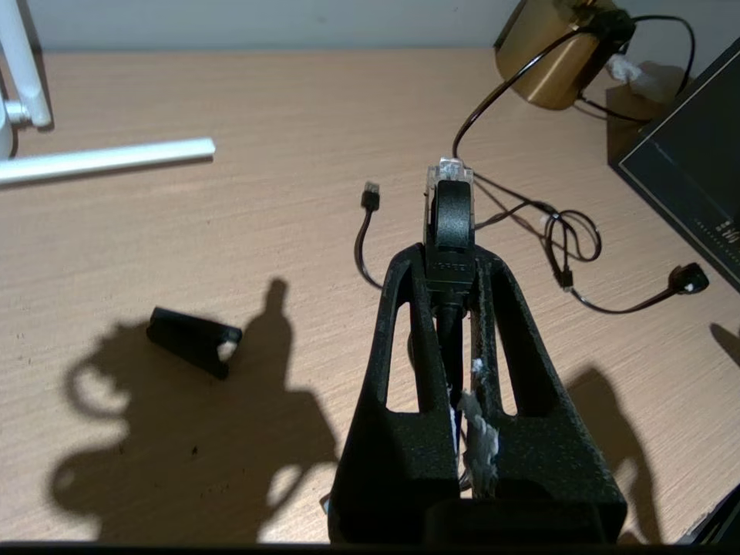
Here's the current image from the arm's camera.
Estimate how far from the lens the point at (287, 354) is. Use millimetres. 386 millimetres
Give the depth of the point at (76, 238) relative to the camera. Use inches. 15.2 inches
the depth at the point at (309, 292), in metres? 0.418 metres
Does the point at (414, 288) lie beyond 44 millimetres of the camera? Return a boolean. true
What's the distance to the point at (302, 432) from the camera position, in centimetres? 35.9 centimetres
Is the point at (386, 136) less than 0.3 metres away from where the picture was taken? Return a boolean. false
